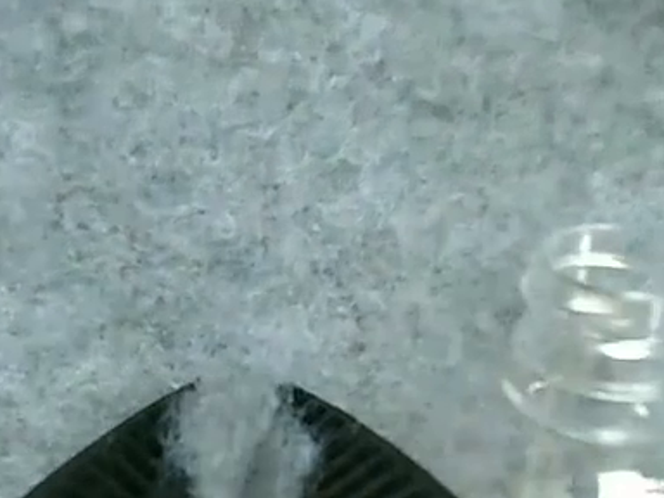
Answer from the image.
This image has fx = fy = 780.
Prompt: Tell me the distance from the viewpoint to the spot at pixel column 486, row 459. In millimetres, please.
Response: About 120 mm from the camera.

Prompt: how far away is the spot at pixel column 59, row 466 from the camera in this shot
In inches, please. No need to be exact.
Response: 4 in.

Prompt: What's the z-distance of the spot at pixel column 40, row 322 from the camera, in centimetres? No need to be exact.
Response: Close to 10 cm.

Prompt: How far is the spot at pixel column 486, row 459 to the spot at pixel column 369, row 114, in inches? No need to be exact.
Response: I get 2 in.

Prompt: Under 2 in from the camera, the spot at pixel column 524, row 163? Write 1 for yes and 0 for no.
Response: 0

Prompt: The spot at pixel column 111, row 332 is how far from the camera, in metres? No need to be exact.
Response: Roughly 0.10 m.

